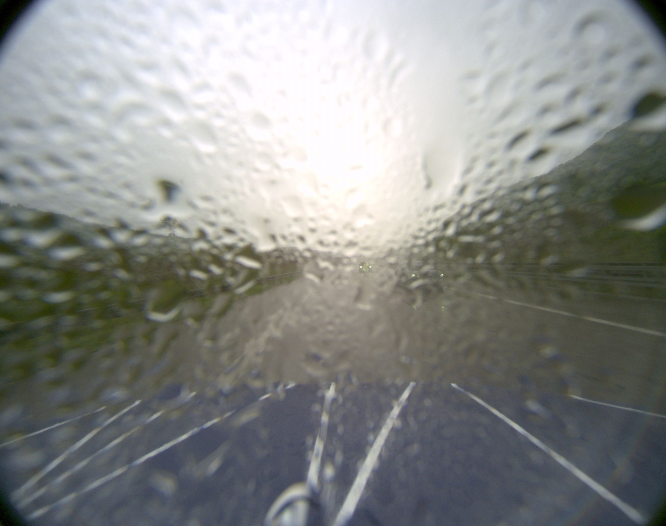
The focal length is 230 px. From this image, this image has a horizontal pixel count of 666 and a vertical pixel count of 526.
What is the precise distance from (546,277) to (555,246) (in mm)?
40716

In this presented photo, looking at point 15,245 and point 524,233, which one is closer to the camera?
point 15,245

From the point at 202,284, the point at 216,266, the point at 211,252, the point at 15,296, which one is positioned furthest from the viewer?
the point at 211,252

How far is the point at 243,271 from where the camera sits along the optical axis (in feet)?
74.1

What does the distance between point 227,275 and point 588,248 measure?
1862 inches

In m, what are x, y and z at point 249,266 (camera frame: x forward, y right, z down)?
(25.72, -9.38, 0.14)

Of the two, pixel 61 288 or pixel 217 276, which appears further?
pixel 217 276

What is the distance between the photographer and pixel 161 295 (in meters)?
11.4

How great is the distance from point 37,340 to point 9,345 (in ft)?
0.92

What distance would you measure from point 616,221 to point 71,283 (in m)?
62.7

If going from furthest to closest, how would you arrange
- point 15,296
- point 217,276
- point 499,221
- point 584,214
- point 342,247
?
point 499,221, point 584,214, point 217,276, point 15,296, point 342,247

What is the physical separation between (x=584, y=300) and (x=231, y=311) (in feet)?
49.1

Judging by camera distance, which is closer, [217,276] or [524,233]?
[217,276]

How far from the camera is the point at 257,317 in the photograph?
7.54 m

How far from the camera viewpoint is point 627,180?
3849 centimetres

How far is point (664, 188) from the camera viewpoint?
130ft

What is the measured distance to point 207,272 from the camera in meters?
17.4

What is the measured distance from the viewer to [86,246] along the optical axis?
169 ft

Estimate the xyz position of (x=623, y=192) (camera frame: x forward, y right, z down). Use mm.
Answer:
(39290, 48639, -12320)

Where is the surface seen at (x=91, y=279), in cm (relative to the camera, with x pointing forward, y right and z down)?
(969, -1007, 58)

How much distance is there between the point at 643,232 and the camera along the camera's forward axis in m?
28.8

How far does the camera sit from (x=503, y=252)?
177 ft

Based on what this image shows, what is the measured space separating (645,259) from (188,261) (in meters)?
45.2
